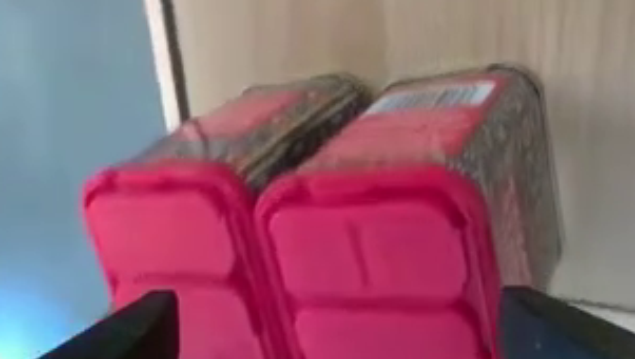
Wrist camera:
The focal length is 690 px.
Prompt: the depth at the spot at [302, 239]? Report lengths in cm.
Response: 13.2

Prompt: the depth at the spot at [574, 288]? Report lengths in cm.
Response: 20.0

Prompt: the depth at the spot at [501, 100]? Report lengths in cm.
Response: 16.0

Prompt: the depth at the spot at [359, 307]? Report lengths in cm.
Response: 13.3

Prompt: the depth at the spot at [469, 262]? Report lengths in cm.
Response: 12.2

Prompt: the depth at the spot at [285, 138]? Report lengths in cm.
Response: 16.1

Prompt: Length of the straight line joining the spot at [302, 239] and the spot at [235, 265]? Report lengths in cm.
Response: 1.8

